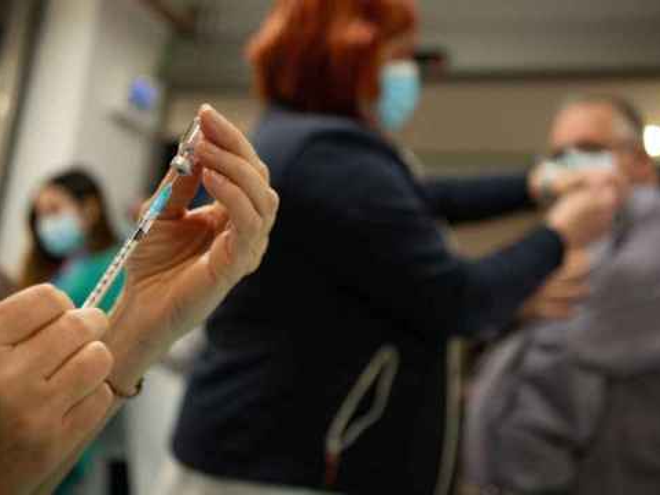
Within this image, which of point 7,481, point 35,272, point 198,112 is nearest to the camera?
point 7,481

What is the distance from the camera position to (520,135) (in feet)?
7.80

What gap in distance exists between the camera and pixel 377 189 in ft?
1.91

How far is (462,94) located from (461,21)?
31 centimetres

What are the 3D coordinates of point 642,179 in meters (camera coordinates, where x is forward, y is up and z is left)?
(1.46, 0.13, -0.61)

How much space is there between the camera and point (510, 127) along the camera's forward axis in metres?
2.38

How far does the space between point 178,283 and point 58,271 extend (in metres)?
0.19

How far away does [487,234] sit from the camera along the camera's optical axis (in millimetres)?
2843

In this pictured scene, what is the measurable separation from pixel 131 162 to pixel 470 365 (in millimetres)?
1096

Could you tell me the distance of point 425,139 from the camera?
2.37m

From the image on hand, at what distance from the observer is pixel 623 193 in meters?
1.25

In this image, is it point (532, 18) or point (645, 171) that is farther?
point (532, 18)

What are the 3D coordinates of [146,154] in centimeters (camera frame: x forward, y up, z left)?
(72, 9, 18)

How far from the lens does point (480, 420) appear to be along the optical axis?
51.8 inches

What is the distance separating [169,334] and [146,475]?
13.5 inches

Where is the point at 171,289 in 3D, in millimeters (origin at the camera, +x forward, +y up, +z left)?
(342, -20, 74)

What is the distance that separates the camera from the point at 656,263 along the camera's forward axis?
50.0 inches

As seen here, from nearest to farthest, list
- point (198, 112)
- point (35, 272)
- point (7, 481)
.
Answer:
point (7, 481) → point (198, 112) → point (35, 272)

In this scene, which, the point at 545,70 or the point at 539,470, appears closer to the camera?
the point at 539,470

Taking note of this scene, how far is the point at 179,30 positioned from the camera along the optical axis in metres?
0.67

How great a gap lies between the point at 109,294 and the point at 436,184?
2.54ft

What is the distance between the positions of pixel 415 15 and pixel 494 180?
42 cm

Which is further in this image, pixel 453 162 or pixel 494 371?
pixel 453 162
